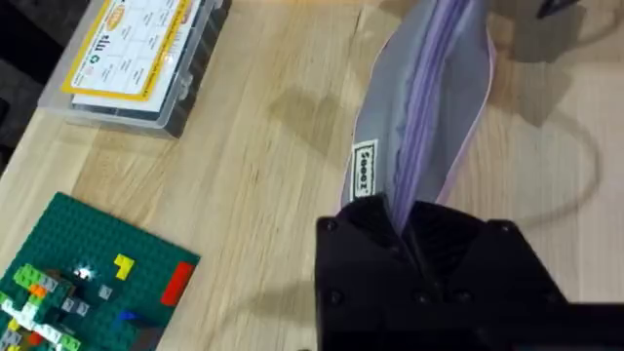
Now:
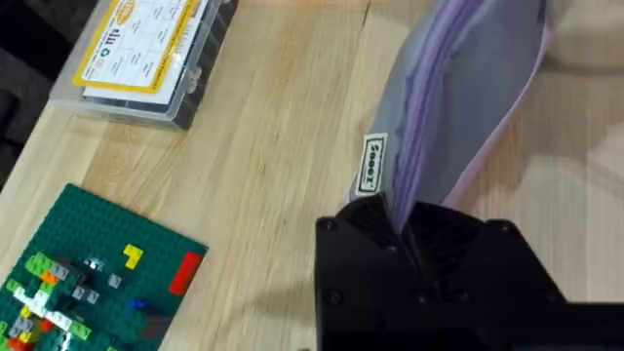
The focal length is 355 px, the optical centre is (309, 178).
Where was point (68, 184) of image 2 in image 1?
[58, 193]
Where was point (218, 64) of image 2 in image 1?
[210, 70]
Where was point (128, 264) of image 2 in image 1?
[119, 275]
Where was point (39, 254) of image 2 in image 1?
[27, 266]
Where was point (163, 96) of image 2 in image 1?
[153, 103]
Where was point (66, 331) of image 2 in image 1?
[56, 344]
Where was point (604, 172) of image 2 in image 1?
[595, 177]
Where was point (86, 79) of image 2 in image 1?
[75, 86]
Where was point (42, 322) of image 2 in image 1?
[31, 335]
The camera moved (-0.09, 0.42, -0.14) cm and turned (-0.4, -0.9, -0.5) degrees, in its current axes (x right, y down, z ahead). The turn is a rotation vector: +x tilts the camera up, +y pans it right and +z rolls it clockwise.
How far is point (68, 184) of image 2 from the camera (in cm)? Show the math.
Match in image 1: (58, 193)
Lens distortion: small
Corrected for the turn = (58, 193) rotated by (0.4, 0.9, 0.5) degrees = (66, 188)
Parallax in y = 188 - 184 = 4 px, too small to triangulate
Depth ≈ 33.5 cm
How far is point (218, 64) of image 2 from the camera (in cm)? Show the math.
Match in image 1: (210, 70)
Lens distortion: small
Corrected for the turn = (210, 70) rotated by (0.4, 0.9, 0.5) degrees = (217, 67)
Parallax in y = 67 - 64 = 3 px, too small to triangulate
Depth ≈ 35.5 cm
